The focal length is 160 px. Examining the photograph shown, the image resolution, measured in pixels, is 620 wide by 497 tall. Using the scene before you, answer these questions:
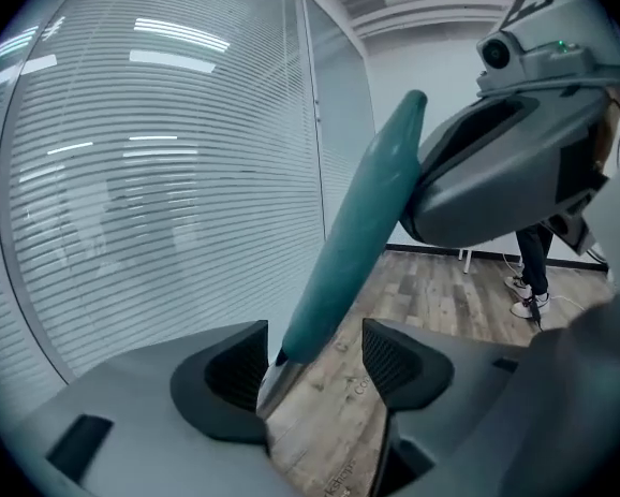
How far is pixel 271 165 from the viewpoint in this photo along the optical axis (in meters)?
0.558

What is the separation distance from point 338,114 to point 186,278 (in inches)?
47.06

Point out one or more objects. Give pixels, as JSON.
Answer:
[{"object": "teal grip", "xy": [358, 236]}]

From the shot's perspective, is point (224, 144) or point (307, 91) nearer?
point (224, 144)

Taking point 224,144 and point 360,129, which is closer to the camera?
point 224,144

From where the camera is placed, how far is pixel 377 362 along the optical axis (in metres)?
0.073

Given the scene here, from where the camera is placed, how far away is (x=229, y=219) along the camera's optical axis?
46.5 cm

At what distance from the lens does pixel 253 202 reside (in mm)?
523

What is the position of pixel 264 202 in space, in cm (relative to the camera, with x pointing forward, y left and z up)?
(55.8, 16.5, 16.5)

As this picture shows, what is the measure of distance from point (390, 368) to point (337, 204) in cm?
95.2

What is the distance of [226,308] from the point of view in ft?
1.585

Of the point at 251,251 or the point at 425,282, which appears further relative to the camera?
the point at 425,282

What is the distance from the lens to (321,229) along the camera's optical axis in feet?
2.789

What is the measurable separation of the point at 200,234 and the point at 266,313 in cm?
39.1

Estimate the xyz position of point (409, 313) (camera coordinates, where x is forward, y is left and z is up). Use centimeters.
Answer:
(85.9, -60.2, -40.6)

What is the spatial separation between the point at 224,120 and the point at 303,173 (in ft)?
1.269

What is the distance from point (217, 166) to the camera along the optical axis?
1.350ft

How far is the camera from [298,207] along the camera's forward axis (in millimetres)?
698
